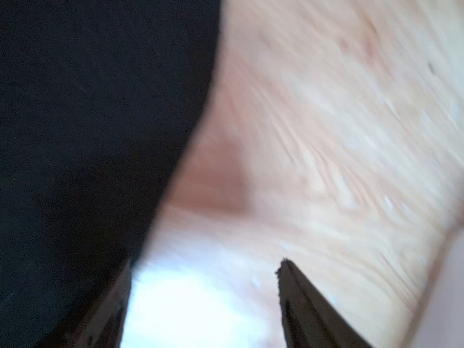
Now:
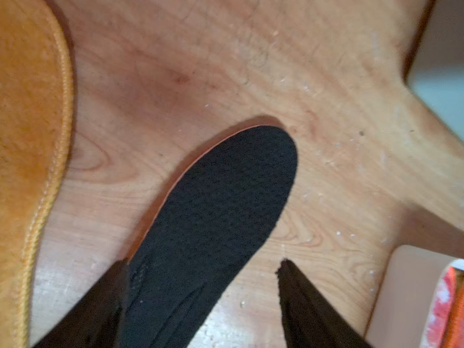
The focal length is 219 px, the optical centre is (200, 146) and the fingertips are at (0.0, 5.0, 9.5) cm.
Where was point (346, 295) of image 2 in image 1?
[390, 286]
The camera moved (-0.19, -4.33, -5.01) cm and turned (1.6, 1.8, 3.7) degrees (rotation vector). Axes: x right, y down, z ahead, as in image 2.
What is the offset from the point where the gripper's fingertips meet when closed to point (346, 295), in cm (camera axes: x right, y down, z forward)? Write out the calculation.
In image 1: (390, 286)
Lens distortion: small
With the camera's turn undone = (390, 286) rotated by (-1.6, -1.8, -3.7) degrees = (390, 278)
Parallax in x = 390 - 346 = 44 px
Pixels from centre = 390 - 200 = 190 px
Depth = (focal length * move right - pixels from centre * move ahead) / parallax = (219 * (-0.19) - 190 * (-5.01)) / 44 = (-41.61 - (-951.9)) / 44 = 910.29 / 44 = 20.7 cm
Right of the camera ~ 13.9 cm
Down from the camera ~ 13.2 cm
Offset = (right, down, depth) - fingertips = (13.9, 13.2, 20.7) - (0.0, 5.0, 9.5) = (13.9, 8.2, 11.2) cm
Is that point where the fingertips would close? no
